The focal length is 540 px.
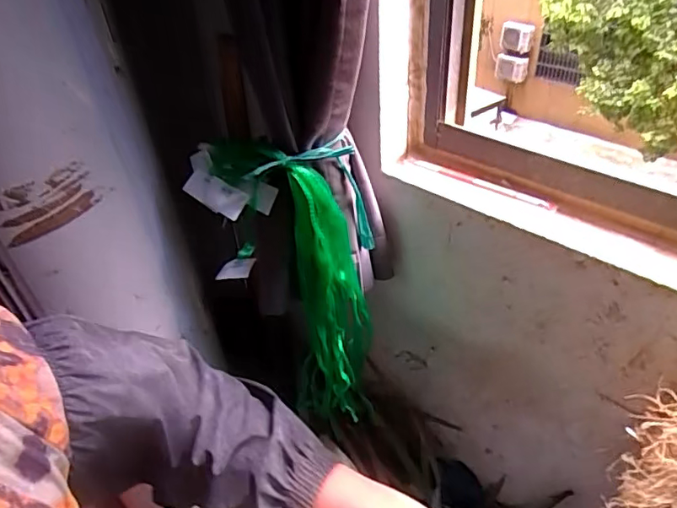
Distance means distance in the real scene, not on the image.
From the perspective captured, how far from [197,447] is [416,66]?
1.890ft

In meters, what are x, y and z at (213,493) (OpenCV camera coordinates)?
(-0.088, 0.169, 0.377)

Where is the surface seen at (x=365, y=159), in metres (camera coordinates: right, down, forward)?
(0.038, -0.137, 0.781)

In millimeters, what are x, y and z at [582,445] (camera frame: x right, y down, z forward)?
(369, 290, 835)

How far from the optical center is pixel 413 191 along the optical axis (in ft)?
2.576

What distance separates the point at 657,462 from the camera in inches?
23.95

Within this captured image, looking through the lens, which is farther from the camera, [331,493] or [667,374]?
[667,374]

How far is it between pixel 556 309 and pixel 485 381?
0.231 m

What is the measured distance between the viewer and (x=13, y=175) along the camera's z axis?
615 millimetres

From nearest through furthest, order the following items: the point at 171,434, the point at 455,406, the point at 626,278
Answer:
1. the point at 171,434
2. the point at 626,278
3. the point at 455,406

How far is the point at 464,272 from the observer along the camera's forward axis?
80.5 cm

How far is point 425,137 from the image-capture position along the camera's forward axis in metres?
0.818

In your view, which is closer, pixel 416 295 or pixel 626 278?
pixel 626 278

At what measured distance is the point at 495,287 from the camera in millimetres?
783

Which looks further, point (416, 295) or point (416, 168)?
point (416, 295)

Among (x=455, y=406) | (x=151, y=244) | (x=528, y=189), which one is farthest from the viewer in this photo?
(x=455, y=406)

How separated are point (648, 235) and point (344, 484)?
503mm

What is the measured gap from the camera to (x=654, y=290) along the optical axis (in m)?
0.620

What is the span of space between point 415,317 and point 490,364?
5.66 inches

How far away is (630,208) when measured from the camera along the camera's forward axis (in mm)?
671

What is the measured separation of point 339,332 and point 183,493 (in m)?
0.472

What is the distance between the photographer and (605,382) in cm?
73.9

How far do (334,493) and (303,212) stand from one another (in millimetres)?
424
